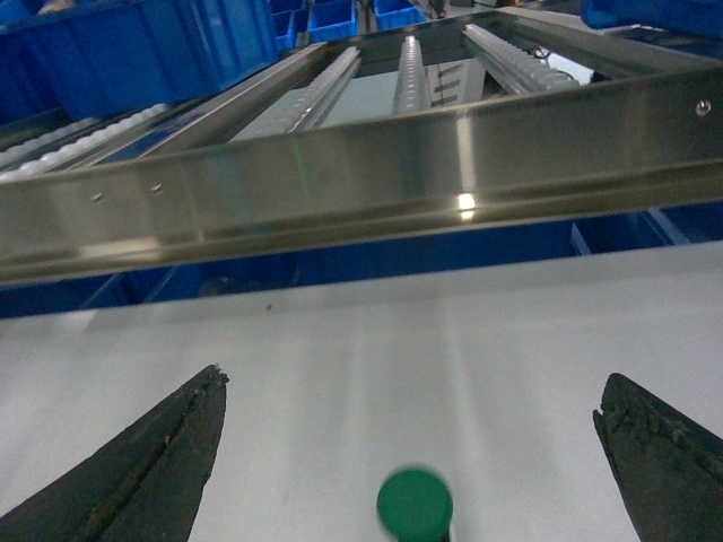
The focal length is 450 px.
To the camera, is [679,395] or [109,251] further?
[109,251]

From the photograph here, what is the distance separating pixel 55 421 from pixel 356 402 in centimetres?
26.6

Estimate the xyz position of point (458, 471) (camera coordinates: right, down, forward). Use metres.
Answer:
(0.058, 0.125, 0.296)

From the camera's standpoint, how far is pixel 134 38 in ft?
2.450

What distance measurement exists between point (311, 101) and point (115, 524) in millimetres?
647

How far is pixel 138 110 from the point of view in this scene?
2.689 feet

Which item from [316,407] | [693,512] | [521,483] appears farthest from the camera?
[316,407]

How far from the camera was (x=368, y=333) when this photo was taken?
39.9 cm

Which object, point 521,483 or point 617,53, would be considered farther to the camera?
point 617,53

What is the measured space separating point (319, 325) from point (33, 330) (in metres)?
0.330

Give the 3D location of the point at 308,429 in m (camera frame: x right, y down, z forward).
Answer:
(-0.045, 0.111, 0.340)

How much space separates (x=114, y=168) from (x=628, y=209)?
39.2 cm

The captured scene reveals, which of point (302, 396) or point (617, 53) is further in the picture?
point (617, 53)

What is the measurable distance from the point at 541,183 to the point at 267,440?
0.279 metres

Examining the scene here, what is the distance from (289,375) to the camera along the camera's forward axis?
0.381m

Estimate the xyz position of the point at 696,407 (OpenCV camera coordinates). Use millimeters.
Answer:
(217, 84, 301)

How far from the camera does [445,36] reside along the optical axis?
1040mm

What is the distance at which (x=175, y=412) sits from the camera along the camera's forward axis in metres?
0.081

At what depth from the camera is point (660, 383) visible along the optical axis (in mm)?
317

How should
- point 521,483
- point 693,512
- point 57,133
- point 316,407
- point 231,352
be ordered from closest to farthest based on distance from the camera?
point 693,512, point 521,483, point 316,407, point 231,352, point 57,133

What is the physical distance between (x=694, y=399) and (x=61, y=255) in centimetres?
51.4

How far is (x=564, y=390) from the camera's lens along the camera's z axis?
326 mm

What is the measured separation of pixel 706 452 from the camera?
71 millimetres
